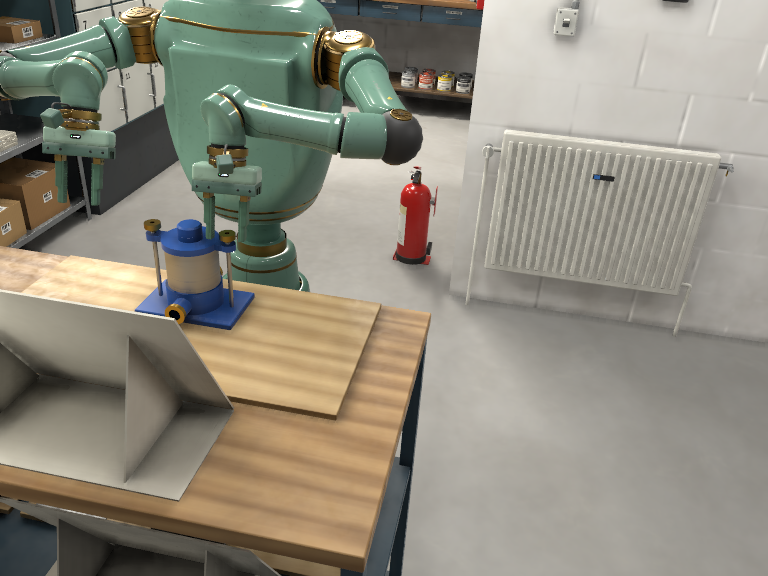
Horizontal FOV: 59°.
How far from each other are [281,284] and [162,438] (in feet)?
2.50

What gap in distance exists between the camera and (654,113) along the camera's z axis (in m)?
2.56

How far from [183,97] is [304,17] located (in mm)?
325

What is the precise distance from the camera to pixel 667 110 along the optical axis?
255.0cm

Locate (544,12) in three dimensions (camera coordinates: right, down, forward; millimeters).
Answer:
(581, -997, 2473)

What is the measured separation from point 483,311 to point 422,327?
1.73m

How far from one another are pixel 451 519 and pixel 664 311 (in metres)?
1.50

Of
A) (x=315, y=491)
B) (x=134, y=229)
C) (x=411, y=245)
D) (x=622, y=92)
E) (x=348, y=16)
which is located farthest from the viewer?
(x=348, y=16)

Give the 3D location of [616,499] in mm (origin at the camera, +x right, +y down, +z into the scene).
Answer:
(714, 649, 2098)

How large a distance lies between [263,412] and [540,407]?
5.219ft

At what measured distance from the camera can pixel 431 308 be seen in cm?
300.6

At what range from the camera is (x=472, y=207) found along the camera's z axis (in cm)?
289.1

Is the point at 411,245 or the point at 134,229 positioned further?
the point at 134,229

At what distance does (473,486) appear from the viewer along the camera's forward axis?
211.1 centimetres

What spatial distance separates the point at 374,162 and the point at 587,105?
85.07 inches

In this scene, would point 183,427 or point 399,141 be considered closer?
point 183,427

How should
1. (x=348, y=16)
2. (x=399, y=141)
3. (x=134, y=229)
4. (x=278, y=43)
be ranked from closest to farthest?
1. (x=399, y=141)
2. (x=278, y=43)
3. (x=134, y=229)
4. (x=348, y=16)

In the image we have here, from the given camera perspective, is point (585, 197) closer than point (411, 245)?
Yes

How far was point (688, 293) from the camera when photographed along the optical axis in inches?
110.68

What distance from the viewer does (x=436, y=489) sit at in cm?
209.1

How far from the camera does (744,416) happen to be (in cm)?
248.1

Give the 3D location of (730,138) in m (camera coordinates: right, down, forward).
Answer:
(1.294, -0.558, 2.553)

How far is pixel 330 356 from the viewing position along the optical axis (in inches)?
47.12
